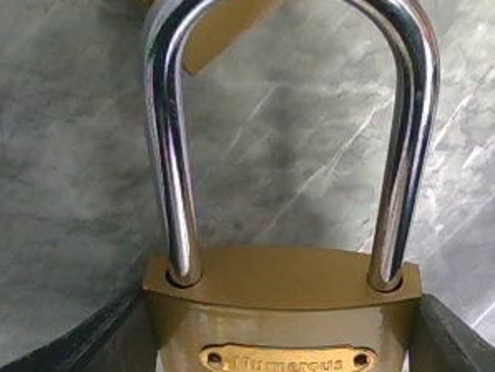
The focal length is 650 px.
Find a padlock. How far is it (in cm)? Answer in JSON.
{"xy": [266, 326], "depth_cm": 13.5}
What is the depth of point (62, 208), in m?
0.124
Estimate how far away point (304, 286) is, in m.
0.137
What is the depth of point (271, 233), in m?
0.166
